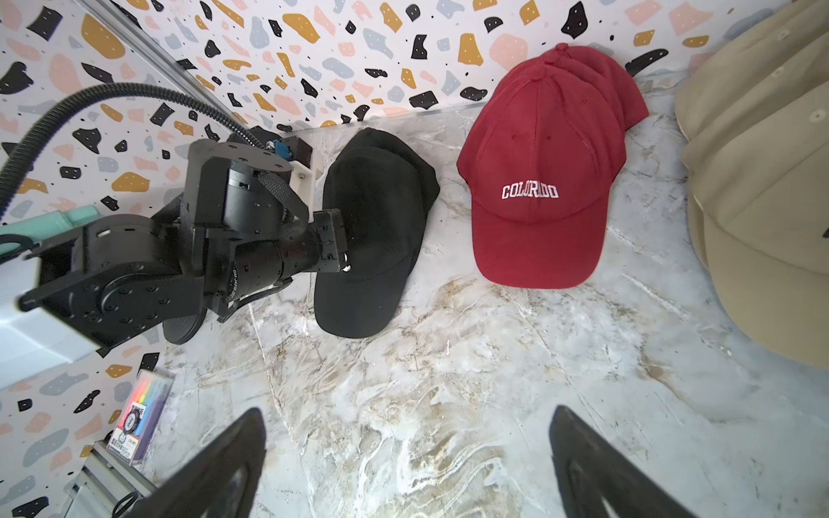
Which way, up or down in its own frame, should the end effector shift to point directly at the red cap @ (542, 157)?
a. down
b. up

b

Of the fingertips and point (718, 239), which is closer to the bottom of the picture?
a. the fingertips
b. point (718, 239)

a

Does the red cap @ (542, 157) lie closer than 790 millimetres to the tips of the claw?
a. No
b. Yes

b

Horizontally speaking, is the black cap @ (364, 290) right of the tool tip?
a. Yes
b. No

b

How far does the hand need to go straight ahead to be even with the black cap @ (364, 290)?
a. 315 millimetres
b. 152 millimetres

a

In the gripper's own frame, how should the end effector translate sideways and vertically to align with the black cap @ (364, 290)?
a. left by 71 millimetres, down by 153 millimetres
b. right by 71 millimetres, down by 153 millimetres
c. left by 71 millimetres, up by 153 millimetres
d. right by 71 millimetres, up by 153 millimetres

a

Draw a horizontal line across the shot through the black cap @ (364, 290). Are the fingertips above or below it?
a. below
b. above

a

